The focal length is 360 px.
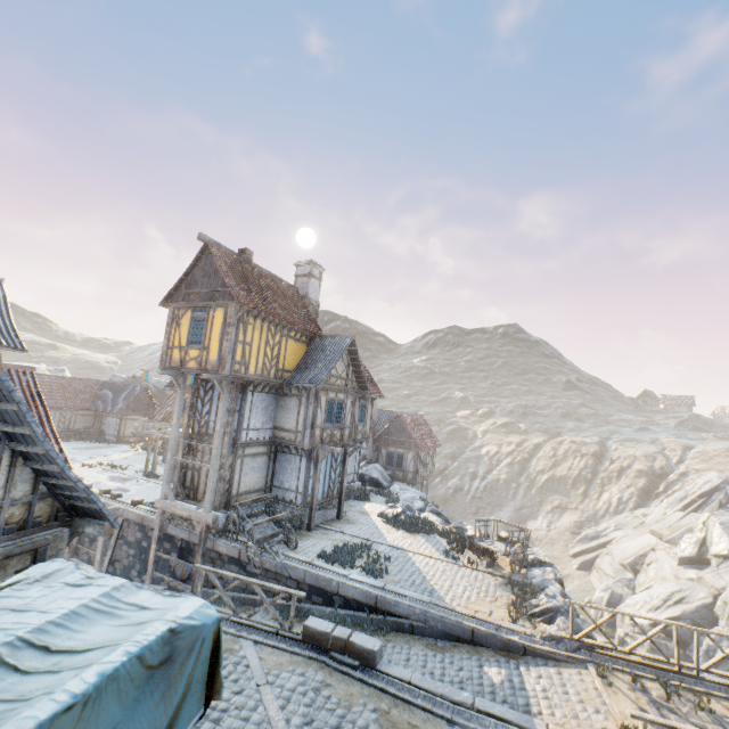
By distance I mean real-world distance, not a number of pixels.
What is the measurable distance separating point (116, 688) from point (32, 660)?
3.53ft

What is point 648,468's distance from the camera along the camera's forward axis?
51.6 metres

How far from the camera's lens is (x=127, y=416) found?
121 ft

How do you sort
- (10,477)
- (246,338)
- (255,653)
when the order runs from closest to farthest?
(10,477) < (255,653) < (246,338)

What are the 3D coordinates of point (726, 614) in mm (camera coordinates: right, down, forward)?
(22851, 15798, 23031)

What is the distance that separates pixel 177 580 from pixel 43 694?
47.5 ft

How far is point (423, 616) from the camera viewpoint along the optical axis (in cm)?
1158

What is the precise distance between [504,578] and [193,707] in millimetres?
13295

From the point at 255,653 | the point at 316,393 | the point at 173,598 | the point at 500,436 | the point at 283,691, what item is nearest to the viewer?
the point at 173,598

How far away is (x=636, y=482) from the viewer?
4881 centimetres

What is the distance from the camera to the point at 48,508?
6.62 m

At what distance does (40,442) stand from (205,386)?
12.4m

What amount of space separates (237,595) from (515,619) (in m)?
10.4

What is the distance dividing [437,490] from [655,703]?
4755 cm

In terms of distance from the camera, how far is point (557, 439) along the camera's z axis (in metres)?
65.2

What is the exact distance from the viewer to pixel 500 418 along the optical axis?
259 ft

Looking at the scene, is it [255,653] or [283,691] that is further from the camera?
[255,653]

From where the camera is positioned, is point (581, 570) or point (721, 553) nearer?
point (721, 553)

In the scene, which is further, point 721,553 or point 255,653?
point 721,553

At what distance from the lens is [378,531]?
18.7m

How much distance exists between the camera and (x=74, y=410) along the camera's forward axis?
36.3 meters

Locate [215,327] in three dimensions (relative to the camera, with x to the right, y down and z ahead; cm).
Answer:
(-636, -158, 1559)

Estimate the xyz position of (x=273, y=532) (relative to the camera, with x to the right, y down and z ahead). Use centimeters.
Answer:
(-368, 682, 1480)
